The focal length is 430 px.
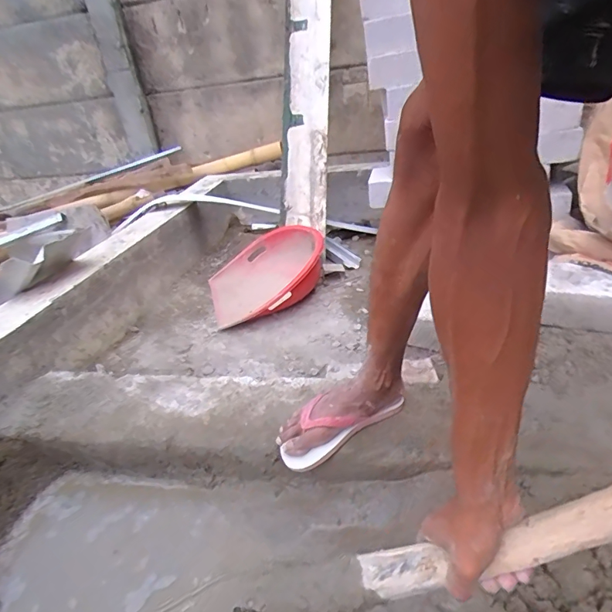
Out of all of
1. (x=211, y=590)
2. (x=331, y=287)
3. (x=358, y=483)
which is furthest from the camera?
(x=331, y=287)

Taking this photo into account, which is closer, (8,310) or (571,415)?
(571,415)

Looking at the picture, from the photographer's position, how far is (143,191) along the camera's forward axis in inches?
84.18

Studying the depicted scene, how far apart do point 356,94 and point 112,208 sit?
1.308 metres

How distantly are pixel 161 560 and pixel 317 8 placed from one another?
1888 mm

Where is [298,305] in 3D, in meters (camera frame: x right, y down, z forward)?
(-0.023, -0.001, 1.367)

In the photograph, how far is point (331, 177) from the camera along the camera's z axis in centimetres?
194.8

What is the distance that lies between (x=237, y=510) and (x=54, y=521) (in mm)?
331

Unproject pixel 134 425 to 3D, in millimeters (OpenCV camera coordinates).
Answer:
(-321, 224, 813)

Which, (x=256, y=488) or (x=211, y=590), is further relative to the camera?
(x=256, y=488)

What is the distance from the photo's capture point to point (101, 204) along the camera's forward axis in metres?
2.286

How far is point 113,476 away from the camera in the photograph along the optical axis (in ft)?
2.688

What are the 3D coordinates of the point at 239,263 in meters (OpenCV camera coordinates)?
(-0.239, -0.154, 1.553)

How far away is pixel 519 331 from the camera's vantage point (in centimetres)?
32.1

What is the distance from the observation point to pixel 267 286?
4.594 feet

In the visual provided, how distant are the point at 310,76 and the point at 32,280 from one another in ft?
3.955

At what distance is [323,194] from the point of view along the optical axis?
1631 mm

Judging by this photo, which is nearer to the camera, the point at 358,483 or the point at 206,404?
the point at 358,483

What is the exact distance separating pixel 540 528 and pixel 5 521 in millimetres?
834

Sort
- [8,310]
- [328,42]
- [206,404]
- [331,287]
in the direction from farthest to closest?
1. [328,42]
2. [331,287]
3. [8,310]
4. [206,404]

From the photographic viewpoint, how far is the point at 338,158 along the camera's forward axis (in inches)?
84.67

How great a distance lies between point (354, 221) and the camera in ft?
6.345

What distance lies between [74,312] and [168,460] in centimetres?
54.8
